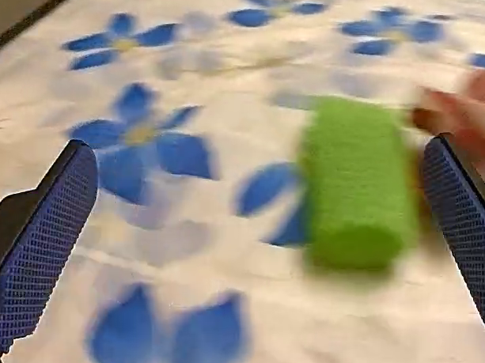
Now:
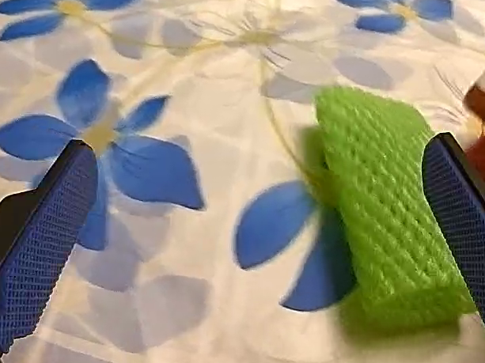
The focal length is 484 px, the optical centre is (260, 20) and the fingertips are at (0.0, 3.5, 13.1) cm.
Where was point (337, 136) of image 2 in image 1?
[320, 132]
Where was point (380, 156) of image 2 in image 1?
[351, 146]
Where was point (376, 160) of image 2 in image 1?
[347, 149]
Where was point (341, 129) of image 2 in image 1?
[324, 127]
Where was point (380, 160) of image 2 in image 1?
[351, 149]
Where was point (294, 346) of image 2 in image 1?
[270, 268]
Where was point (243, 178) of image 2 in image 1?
[248, 160]
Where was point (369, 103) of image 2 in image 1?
[350, 108]
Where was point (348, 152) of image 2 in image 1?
[326, 143]
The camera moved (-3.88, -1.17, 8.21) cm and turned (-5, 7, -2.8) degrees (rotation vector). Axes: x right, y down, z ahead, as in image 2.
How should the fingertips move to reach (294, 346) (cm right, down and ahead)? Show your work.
Same point in image 1: (270, 268)
Lens distortion: too large to triangulate
Depth ≈ 13.9 cm
Right of the camera ≈ 1.2 cm
Down from the camera ≈ 11.3 cm
From the fingertips = (right, down, depth) - fingertips = (1.2, 11.3, 13.9) - (0.0, 3.5, 13.1) = (1.2, 7.8, 0.8) cm
Would closing now pinch that exact spot? no
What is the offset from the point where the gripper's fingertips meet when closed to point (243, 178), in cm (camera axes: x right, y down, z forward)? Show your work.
Same point in image 1: (248, 160)
Lens distortion: small
Without the rotation = (248, 160) rotated by (5, -7, 2.8) degrees = (183, 114)
Disparity in y = 114 - 178 = -64 px
Pixels from centre = 114 - 20 = 94 px
Depth = (focal length · move down - pixels from centre · move ahead) / disparity = (484 · (-1.17) - 94 · 8.21) / (-64) = (-566.28 - 771.74) / (-64) = -1338.02 / (-64) = 20.9 cm
Right of the camera ≈ -0.8 cm
Down from the camera ≈ 7.1 cm
From the fingertips = (right, down, depth) - fingertips = (-0.8, 7.1, 20.9) - (0.0, 3.5, 13.1) = (-0.8, 3.6, 7.8) cm
Would closing now pinch that exact spot? no
